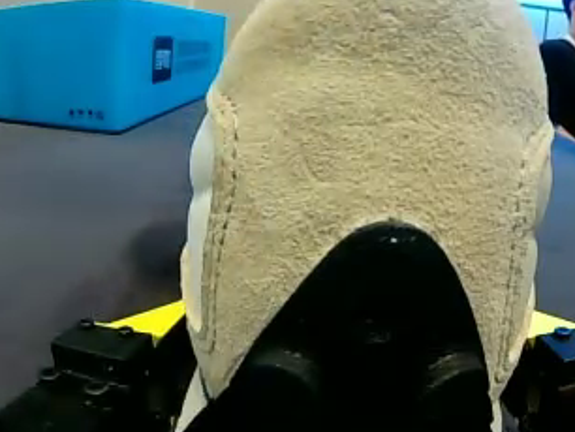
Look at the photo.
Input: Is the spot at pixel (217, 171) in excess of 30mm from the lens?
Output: Yep.
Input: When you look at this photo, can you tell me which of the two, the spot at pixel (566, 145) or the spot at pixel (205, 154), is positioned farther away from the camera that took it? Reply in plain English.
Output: The spot at pixel (566, 145), by depth.
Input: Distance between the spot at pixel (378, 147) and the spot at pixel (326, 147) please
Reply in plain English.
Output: Just about 9mm.
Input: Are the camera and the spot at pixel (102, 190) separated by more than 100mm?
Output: Yep.
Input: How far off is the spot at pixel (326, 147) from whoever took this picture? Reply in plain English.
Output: About 70mm from the camera.
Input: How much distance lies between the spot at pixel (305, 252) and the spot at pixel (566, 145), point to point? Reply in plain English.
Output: Somewhere around 617mm.
